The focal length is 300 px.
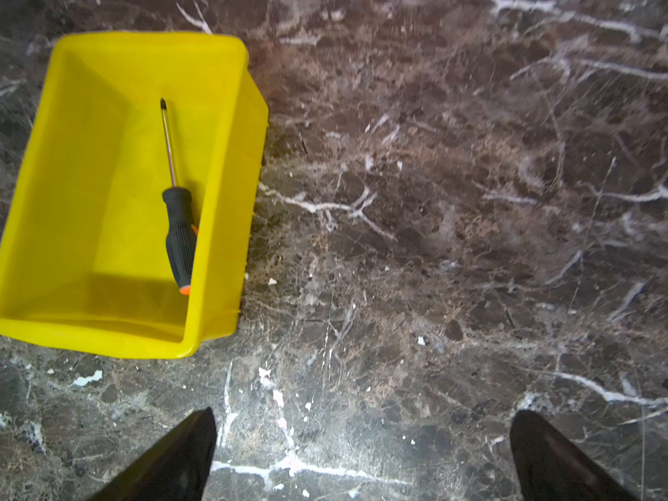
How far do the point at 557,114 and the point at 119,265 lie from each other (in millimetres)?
453

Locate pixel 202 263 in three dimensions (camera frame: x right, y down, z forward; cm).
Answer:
(-9.5, 0.9, 23.0)

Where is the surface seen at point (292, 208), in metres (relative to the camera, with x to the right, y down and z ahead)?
(-0.039, -0.039, 0.302)

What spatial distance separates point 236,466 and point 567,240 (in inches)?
13.80

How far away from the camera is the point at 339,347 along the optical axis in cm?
27.1

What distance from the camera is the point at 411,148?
0.288 meters

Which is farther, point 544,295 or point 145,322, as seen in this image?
point 145,322

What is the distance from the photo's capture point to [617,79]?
0.853ft

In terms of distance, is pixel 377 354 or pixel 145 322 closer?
pixel 377 354

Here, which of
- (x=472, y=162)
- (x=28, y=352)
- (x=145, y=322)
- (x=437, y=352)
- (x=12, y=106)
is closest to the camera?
(x=437, y=352)

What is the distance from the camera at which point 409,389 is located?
0.833ft

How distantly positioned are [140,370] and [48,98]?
0.778 feet

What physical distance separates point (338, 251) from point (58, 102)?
0.272 metres

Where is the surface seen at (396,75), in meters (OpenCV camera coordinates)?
(0.066, -0.168, 0.303)

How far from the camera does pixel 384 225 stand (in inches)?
11.08

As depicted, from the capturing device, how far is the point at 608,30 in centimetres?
26.9

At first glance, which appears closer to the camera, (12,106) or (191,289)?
(191,289)

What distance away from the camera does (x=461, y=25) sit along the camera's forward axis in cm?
29.8

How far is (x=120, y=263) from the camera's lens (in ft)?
1.060

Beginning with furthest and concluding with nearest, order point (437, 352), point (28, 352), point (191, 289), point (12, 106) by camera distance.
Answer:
point (12, 106)
point (28, 352)
point (437, 352)
point (191, 289)

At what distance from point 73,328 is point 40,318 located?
8.7cm

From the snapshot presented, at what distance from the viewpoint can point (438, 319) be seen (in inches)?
10.17

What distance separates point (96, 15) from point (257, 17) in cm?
20.2
